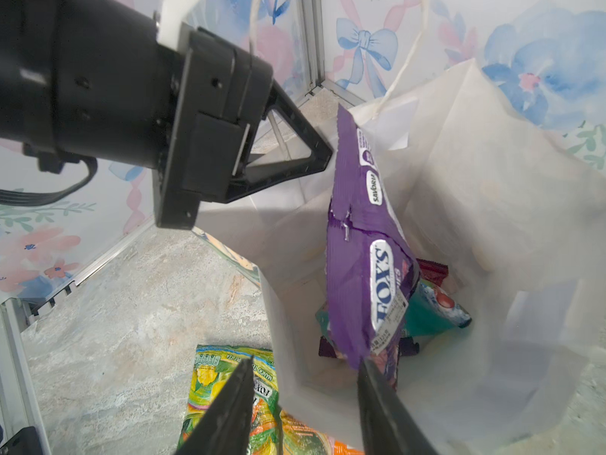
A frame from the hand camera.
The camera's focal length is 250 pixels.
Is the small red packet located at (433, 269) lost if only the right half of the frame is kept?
No

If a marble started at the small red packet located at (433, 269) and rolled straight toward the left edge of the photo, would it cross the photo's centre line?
Yes

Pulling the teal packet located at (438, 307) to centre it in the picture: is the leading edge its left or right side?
Left

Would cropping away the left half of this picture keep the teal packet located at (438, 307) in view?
Yes

